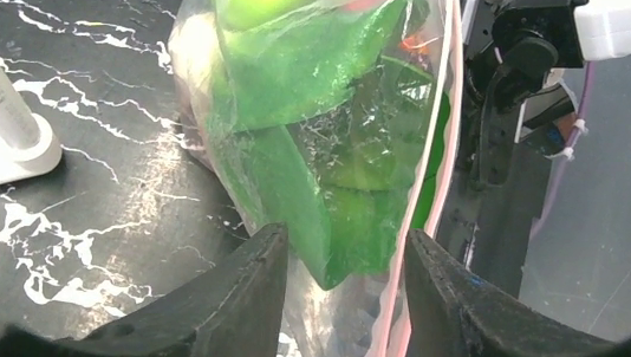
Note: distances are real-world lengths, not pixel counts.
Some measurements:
Now find how far point (121, 58) is from point (551, 142).
0.402 m
How far off is point (121, 58) from whoever took this picture?
0.420 m
farther from camera: point (551, 142) than point (188, 195)?
Yes
Tell me the distance from the viewpoint to point (157, 186).
0.399 m
How far from the camera would you say point (19, 82) is?
0.397 m
